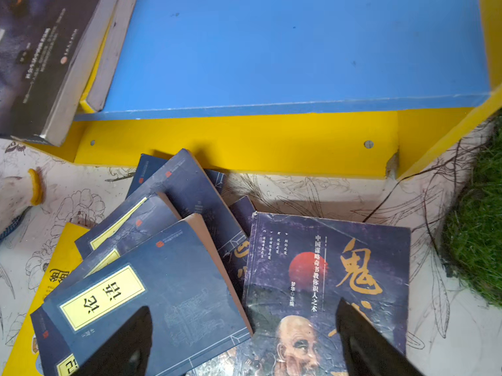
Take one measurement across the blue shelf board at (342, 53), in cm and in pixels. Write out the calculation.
Actual size ≈ 27.2 cm
Edge pixels: (119, 60), (484, 49)
Size in the image = √((484 − 119)² + (60 − 49)²) = 365 px
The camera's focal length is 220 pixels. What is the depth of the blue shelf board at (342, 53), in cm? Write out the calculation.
Depth = focal length × actual size ÷ size in the image = 220 × 27.2 ÷ 365 = 16.4 cm
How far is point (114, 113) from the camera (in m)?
0.200
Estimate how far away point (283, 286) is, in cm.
22.9
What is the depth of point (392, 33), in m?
0.143
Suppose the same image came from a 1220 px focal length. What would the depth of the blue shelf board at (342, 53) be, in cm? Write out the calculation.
Depth = focal length × actual size ÷ size in the image = 1220 × 27.2 ÷ 365 = 90.9 cm
